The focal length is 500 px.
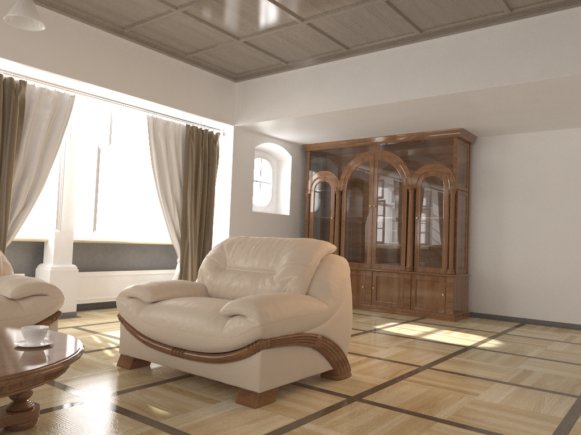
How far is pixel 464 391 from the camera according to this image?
3058 mm

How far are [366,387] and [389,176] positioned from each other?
3935 mm

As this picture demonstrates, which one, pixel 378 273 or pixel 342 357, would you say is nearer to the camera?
pixel 342 357

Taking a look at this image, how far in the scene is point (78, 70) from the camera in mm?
4701

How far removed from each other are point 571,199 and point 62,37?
5.62m

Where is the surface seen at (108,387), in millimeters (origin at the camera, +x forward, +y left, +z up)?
(2875, 1039, -971)

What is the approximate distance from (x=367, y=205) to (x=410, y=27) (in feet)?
8.72

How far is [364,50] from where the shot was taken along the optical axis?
5.18 metres

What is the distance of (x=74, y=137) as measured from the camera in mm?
5239

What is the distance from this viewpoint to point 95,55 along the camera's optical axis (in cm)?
484

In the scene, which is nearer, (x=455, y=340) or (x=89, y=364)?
(x=89, y=364)

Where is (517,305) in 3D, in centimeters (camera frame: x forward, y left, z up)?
(606, -273, -106)

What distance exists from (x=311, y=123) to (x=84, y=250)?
303cm

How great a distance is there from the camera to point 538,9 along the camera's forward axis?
418cm

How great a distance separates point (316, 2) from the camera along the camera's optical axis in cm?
426

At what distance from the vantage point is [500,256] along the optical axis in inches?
245

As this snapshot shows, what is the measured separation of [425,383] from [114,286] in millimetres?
3988

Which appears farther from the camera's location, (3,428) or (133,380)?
(133,380)

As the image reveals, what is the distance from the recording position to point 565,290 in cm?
576

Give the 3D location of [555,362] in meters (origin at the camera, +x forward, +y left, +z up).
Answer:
(3.95, -2.08, -1.14)

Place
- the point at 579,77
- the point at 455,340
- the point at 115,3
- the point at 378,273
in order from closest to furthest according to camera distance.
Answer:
the point at 579,77 → the point at 115,3 → the point at 455,340 → the point at 378,273

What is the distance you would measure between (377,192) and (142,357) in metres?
4.23

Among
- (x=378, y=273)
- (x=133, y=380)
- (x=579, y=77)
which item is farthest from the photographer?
(x=378, y=273)
